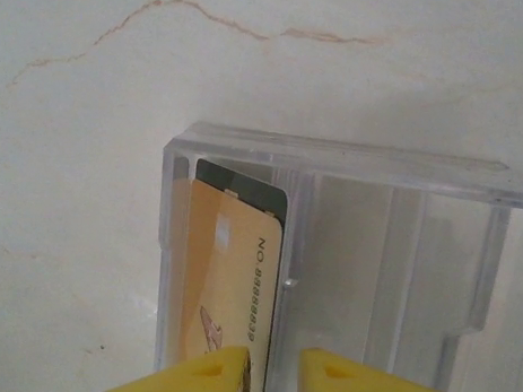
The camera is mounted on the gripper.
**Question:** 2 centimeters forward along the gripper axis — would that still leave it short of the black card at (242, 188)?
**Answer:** Yep

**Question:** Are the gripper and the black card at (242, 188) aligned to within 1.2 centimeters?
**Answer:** Nope

